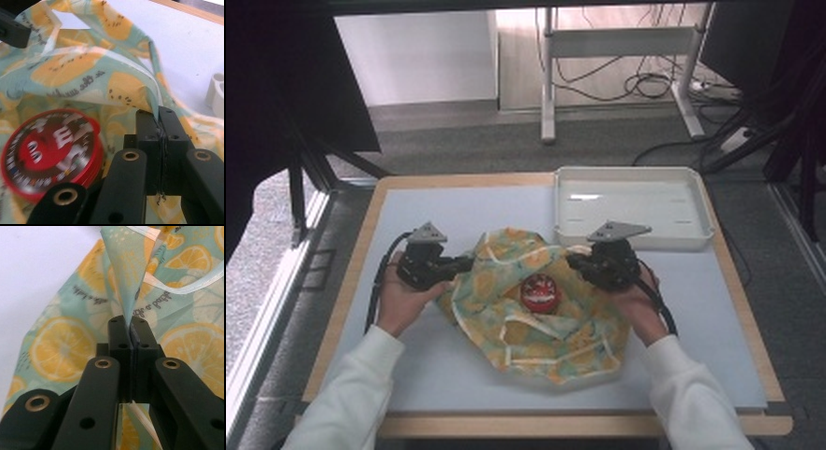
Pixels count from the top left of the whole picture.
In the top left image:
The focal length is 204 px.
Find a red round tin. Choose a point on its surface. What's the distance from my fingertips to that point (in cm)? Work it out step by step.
Where the fingertips would meet: pixel (153, 123), depth ≈ 11.2 cm
Red round tin: pixel (53, 149), depth ≈ 12.6 cm
Ahead = object depth - fingertip depth = 12.6 - 11.2 = 1.4 cm
Right of the fingertips ≈ -6.1 cm
Down from the fingertips ≈ 1.7 cm
Distance = sqrt(ahead^2 + right^2 + down^2) = sqrt(1.4^2 + (-6.1)^2 + 1.7^2) = 6.5 cm
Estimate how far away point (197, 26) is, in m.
0.345
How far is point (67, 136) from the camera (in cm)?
13.2
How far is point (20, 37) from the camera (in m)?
0.180
